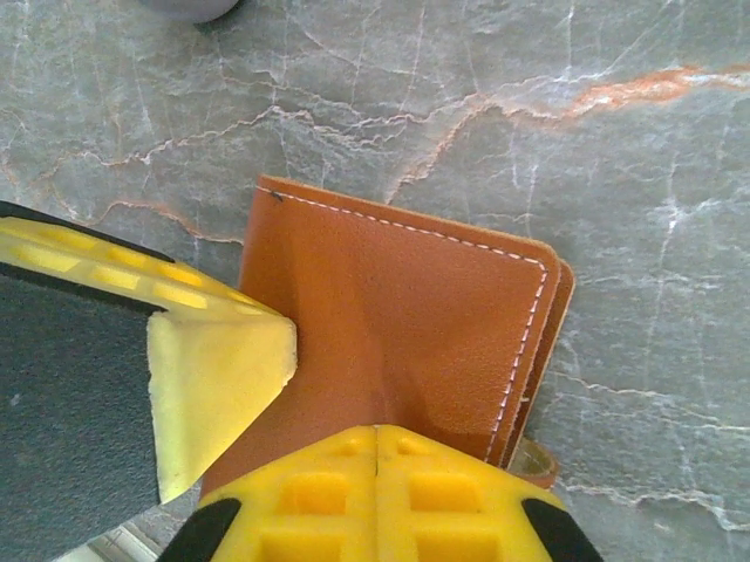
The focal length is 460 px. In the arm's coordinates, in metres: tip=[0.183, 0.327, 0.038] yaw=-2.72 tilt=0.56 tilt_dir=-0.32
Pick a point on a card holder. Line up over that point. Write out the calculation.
Card holder: at (399, 305)
Where the gripper would land: (420, 410)
Error right in the picture ≈ 0.001 m
Error up in the picture ≈ 0.029 m
Picture right, in the arm's axes = (cos(yaw), sin(yaw)) = (cos(-2.72), sin(-2.72)) = (-0.912, -0.409)
Picture up, in the arm's axes = (-sin(yaw), cos(yaw)) = (0.409, -0.912)
Move = error right · picture right + error up · picture up = 0.001 · (-0.912, -0.409) + 0.029 · (0.409, -0.912) = (0.011, -0.027) m
New position = tip + move = (0.183, 0.327) + (0.011, -0.027) = (0.194, 0.300) m
Length of the move = √(0.011² + (-0.027)²) = 0.029 m
Lined up already (within 0.02 m)? 0.029 ≥ 0.02, so no
